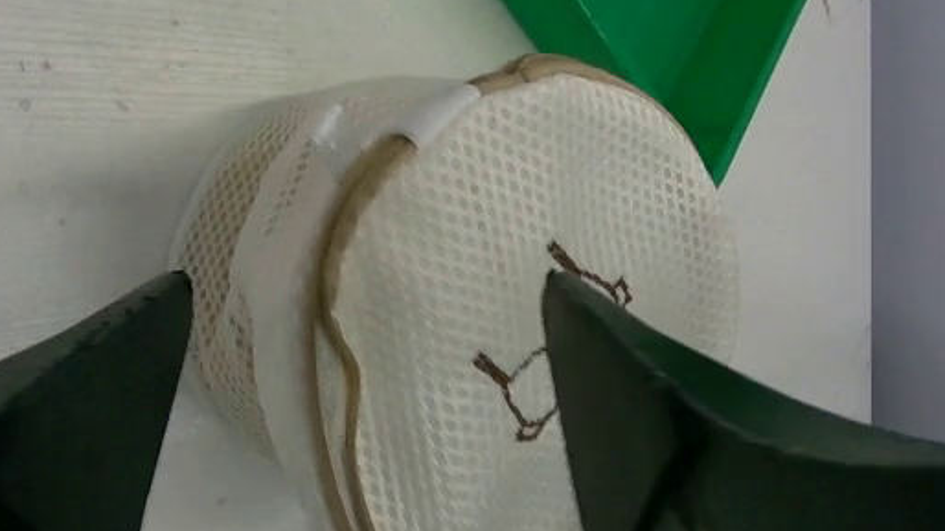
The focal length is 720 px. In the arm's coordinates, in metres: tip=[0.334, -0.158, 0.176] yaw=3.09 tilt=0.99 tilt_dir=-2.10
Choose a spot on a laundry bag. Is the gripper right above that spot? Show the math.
Laundry bag: at (374, 234)
Going straight down, the gripper lands at: (306, 261)
Gap right in the picture ≈ 0.014 m
Gap up in the picture ≈ 0.007 m
Picture right, in the arm's axes = (cos(yaw), sin(yaw)) = (cos(3.09), sin(3.09)) = (-0.999, 0.052)
Picture up, in the arm's axes = (-sin(yaw), cos(yaw)) = (-0.052, -0.999)
Move = gap right × picture right + gap up × picture up = 0.014 × (-0.999, 0.052) + 0.007 × (-0.052, -0.999) = (-0.014, -0.006) m
Target = tip + move = (0.334, -0.158) + (-0.014, -0.006) = (0.320, -0.164) m
Distance to move = √((-0.014)² + (-0.006)²) = 0.015 m
Lined up (within 0.02 m)? 0.015 < 0.02, so yes
